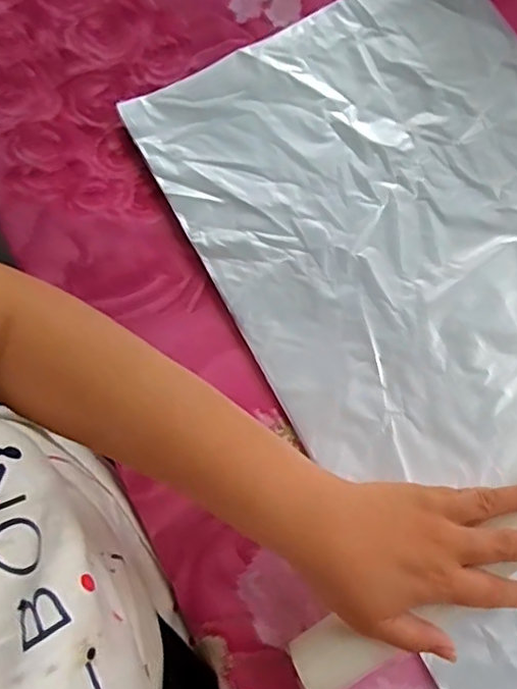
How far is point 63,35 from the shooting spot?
0.526m

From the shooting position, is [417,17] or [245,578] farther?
[417,17]

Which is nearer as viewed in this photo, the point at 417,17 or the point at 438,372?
the point at 438,372

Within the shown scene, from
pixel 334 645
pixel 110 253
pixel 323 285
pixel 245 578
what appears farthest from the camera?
pixel 110 253

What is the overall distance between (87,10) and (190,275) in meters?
0.257

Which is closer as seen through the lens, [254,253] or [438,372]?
[438,372]

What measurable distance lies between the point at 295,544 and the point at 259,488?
0.036 meters

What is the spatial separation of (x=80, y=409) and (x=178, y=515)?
133mm

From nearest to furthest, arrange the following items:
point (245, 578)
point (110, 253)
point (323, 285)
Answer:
point (245, 578) → point (323, 285) → point (110, 253)

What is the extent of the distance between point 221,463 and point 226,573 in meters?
0.117

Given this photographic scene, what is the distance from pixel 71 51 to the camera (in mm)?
523

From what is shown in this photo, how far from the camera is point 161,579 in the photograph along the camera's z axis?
1.411 feet

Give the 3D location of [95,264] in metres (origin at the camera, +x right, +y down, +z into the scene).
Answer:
(-0.118, -0.061, 0.480)

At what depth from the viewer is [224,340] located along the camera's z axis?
44.0 cm

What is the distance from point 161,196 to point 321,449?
23.4cm

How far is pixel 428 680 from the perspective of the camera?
35.4 centimetres

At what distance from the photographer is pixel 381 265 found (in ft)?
1.384

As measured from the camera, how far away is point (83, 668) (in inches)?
10.39

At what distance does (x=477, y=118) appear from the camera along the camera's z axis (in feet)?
1.436

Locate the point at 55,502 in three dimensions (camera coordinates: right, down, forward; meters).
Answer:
(-0.089, 0.072, 0.294)

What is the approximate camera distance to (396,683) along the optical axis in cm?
35.8

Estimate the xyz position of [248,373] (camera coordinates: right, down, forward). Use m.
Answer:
(-0.004, 0.021, 0.433)

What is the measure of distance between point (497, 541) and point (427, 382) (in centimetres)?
11.8
